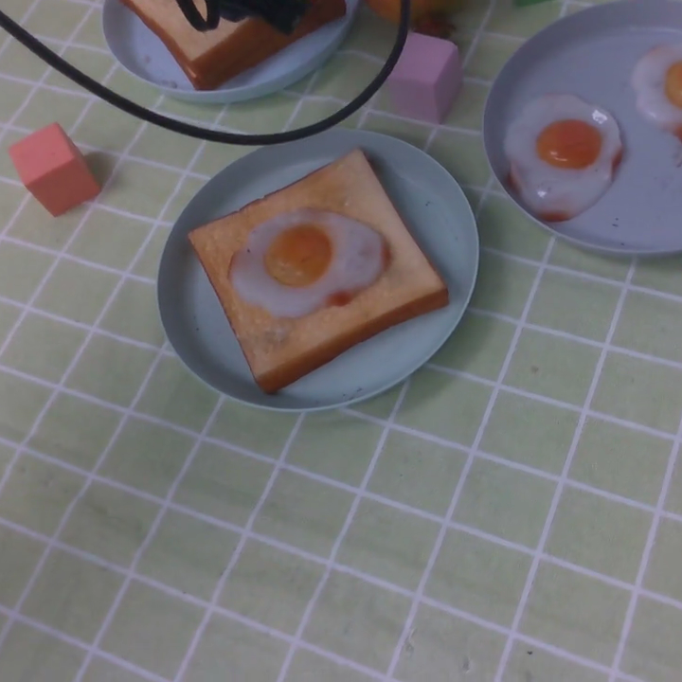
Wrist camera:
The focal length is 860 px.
breadth of the coral cube @ (61, 183) = 3.8 centimetres
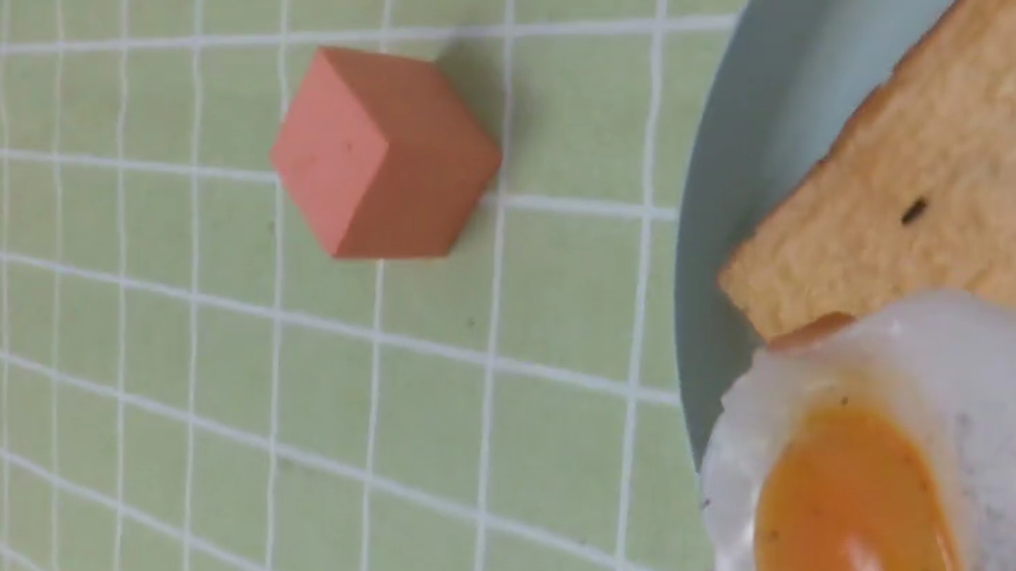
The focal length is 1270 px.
breadth of the salmon-pink cube @ (388, 158) = 5.0 centimetres
